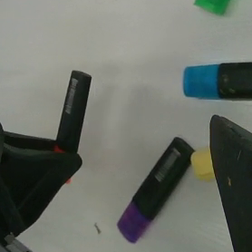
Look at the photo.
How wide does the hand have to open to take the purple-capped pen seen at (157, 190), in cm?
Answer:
Roughly 2.5 centimetres.
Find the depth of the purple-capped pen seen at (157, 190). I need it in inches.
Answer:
It's roughly 12.0 inches from the lens.
